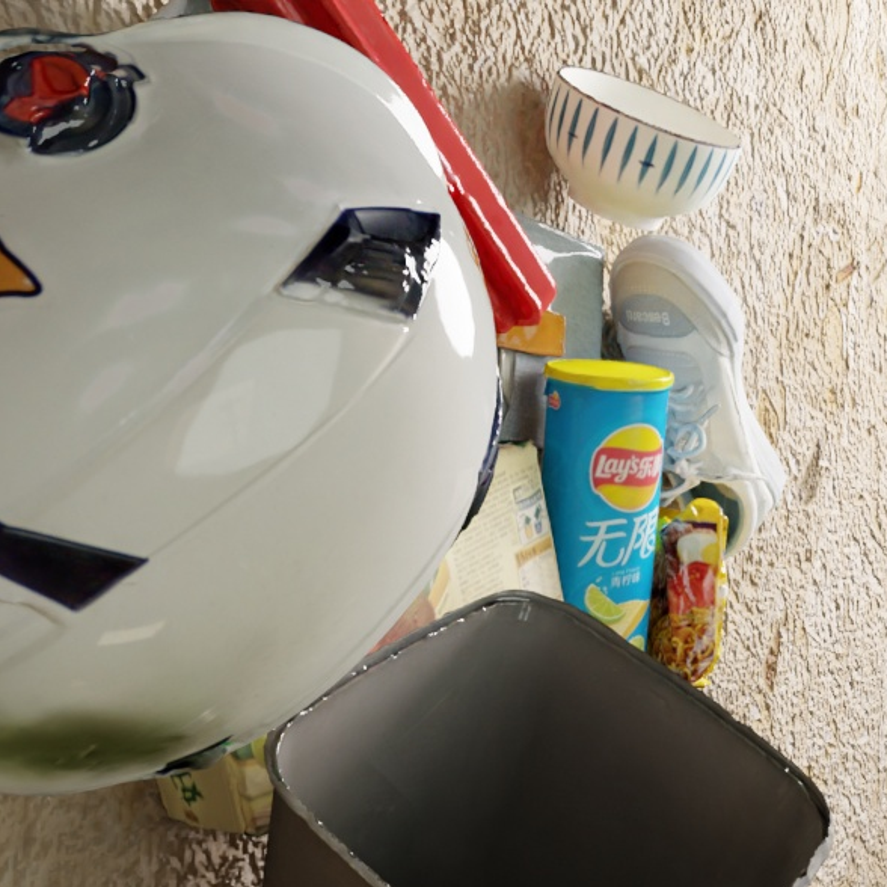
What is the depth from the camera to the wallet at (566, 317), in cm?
79.6
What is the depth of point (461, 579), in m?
0.637
